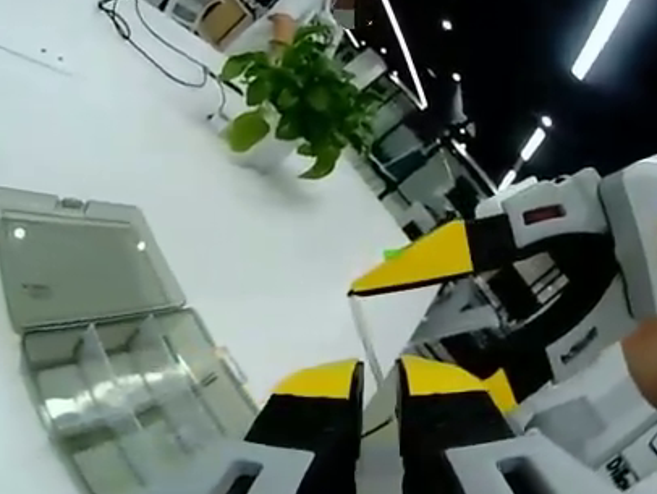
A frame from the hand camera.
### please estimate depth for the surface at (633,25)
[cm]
132.7

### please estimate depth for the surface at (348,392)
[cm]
8.8

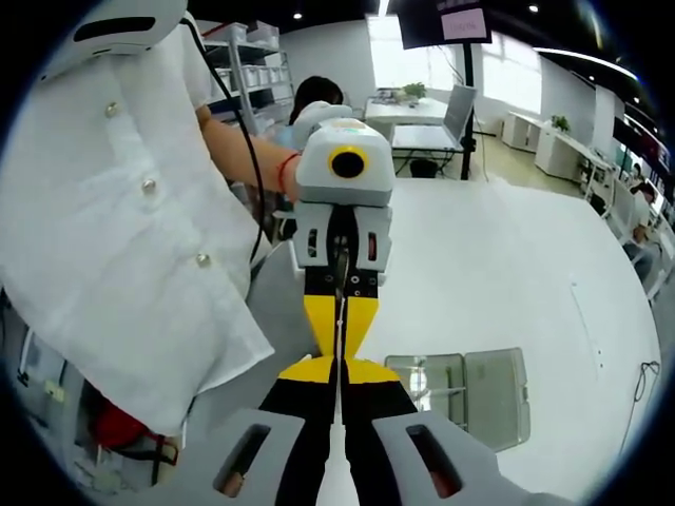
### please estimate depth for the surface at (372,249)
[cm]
16.8

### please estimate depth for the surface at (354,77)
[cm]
313.8

